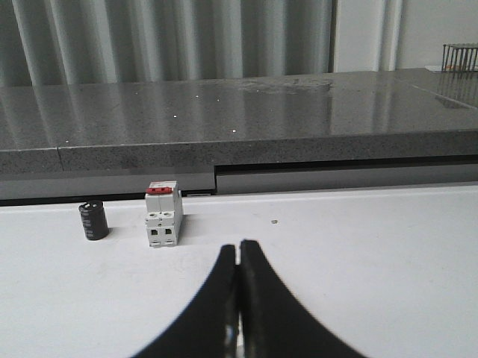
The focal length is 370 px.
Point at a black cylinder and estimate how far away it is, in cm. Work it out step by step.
Location: (93, 221)
Edges: (89, 199), (99, 239)
Size in the image = √((99 - 89)² + (239 - 199)²) = 41 px
Physical size ≈ 5.4 cm
Depth = focal length · physical size / size in the image = 370 · 5.4 / 41 = 48.7 cm
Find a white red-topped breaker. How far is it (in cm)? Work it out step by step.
Location: (163, 215)
Edges: (164, 181), (164, 245)
Size in the image = 245 - 181 = 64 px
Physical size ≈ 8.2 cm
Depth = focal length · physical size / size in the image = 370 · 8.2 / 64 = 47.4 cm
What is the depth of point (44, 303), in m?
0.386
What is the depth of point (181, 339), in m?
0.066
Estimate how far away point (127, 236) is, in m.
0.499
